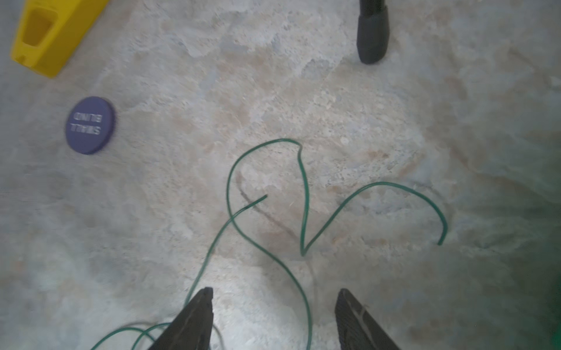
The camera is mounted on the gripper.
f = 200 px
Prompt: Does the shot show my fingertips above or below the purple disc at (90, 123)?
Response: below

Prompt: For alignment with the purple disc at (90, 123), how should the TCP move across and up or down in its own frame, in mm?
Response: left: 162 mm / up: 57 mm

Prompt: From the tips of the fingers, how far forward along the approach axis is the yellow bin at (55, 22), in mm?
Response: 160 mm

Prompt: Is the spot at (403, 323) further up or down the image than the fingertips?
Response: down

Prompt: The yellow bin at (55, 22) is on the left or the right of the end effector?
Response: left

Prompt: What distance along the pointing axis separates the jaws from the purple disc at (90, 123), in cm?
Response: 11.4 cm

